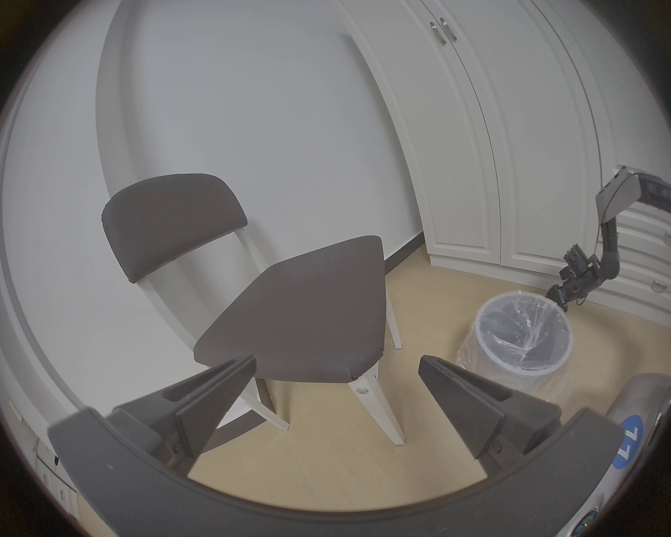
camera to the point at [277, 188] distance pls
Somewhere near 0.689 meters.

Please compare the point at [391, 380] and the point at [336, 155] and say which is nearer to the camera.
Going with the point at [391, 380].

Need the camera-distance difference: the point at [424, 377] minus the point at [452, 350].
That's about -0.434 meters.

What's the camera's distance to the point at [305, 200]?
It's 0.759 meters away.

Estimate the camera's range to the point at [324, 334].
It's 0.206 meters away.

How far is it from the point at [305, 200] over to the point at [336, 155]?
Estimated: 0.288 meters.

